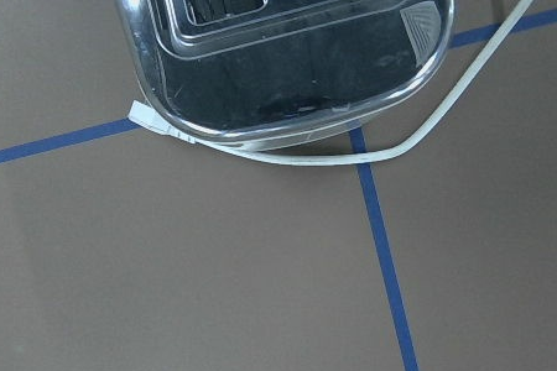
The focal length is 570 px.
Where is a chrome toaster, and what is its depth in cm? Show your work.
Pixel: (286, 14)
Edge pixels: (124, 20), (452, 20)
Span in the image = 452 - 124 = 328 px
Real span: about 15.0 cm
Depth = focal length * real span / span in the image = 570 * 15.0 / 328 = 26.1 cm
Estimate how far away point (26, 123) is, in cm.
46.6
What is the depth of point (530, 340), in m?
0.434
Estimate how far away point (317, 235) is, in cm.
44.7
